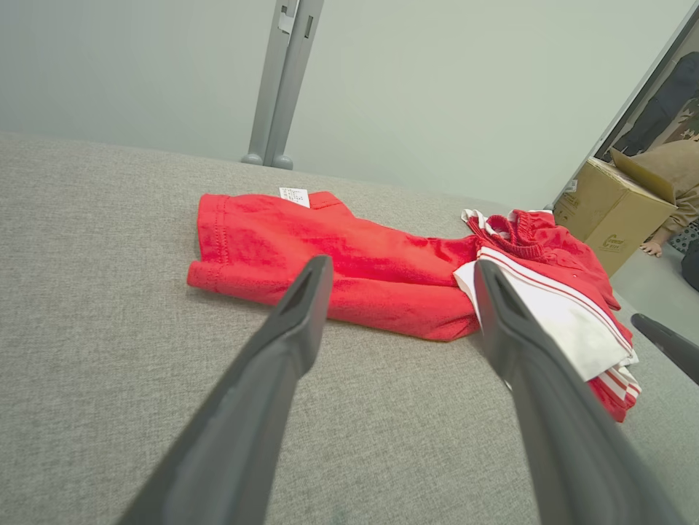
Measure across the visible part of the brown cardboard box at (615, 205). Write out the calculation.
Physical span ≈ 34.6 cm
Endpoints: (580, 171), (647, 237)
Apparent span = sqrt((647 - 580)^2 + (237 - 171)^2) = 94 px
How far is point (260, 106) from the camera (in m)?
0.672
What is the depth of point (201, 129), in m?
0.649
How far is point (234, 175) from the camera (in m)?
0.355
